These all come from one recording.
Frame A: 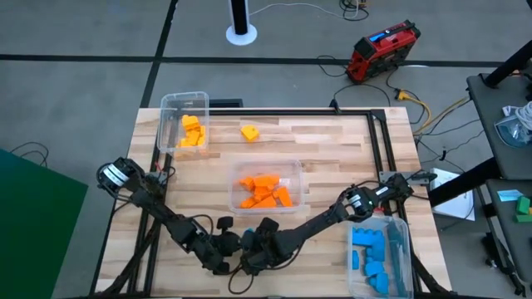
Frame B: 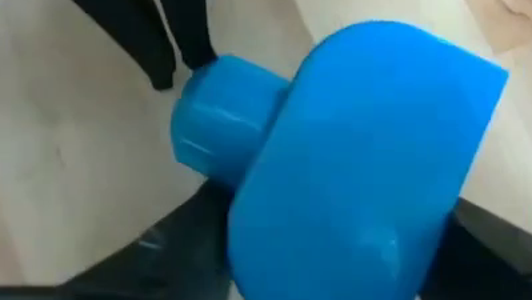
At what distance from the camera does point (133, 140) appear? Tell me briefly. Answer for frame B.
Approximately 10.3 centimeters.
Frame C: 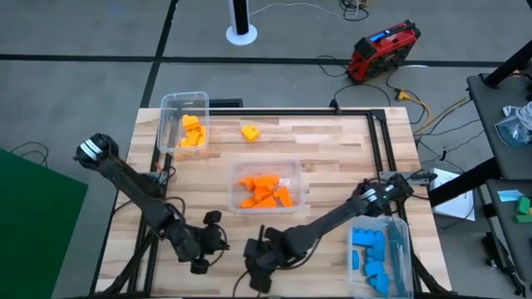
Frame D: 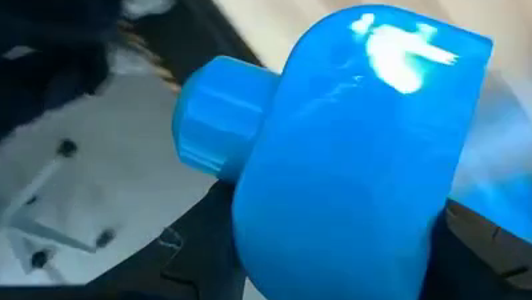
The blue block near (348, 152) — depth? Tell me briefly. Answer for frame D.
Estimated at 8.2 centimeters.
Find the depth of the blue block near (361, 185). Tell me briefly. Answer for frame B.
Somewhere near 7.9 centimeters.
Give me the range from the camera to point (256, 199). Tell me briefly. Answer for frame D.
8.5 centimeters, roughly.
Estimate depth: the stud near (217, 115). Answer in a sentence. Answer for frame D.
The depth is 8.8 centimeters.
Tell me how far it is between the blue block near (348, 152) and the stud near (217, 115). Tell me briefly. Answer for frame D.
Best guess: 2.7 centimeters.
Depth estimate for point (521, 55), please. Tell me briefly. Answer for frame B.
About 10.3 centimeters.
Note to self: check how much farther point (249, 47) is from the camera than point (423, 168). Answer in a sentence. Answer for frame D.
That's about 28.5 centimeters.
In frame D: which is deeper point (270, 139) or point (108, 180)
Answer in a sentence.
Point (108, 180), it's more distant.
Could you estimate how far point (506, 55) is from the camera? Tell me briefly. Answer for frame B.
Around 10.3 centimeters.
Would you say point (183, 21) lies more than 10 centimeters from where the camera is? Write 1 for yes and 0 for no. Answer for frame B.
0
